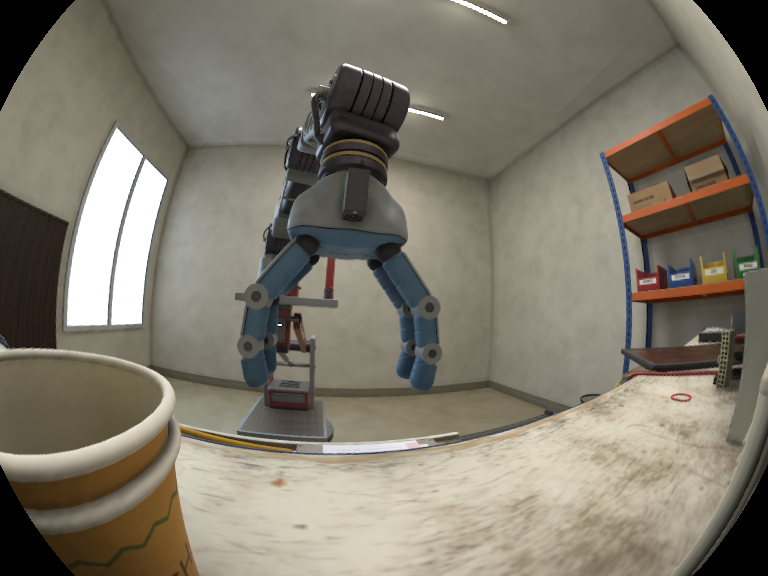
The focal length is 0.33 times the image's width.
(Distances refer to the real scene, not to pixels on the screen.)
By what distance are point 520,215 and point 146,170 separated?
382.3cm

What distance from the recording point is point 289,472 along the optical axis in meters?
0.079

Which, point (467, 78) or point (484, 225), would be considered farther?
point (484, 225)

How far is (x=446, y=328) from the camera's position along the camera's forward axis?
2.614m

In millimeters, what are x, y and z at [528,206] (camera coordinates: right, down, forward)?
(1494, -842, 2250)

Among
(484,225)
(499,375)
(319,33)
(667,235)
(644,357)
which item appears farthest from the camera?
(484,225)

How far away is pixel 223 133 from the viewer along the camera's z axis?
6.557ft

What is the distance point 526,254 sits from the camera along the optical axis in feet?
7.526

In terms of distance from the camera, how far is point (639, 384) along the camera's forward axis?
0.487ft

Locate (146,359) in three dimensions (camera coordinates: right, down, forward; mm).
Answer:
(-2448, 737, 1738)

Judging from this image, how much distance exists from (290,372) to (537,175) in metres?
3.113

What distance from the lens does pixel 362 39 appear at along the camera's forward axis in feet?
3.713

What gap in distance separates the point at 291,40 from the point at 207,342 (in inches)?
104.45

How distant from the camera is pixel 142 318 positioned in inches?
66.92

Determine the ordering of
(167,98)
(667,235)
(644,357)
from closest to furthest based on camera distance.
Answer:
1. (644,357)
2. (667,235)
3. (167,98)

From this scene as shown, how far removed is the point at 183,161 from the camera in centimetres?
206.1

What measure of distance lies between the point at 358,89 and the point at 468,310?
2727mm

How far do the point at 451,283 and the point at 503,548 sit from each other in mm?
2730

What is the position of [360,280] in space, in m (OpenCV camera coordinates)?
(-0.226, -0.072, 2.444)

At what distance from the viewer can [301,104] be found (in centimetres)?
177.7

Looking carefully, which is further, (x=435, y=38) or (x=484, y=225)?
(x=484, y=225)

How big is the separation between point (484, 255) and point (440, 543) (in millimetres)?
3044

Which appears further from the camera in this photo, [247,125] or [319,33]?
[247,125]
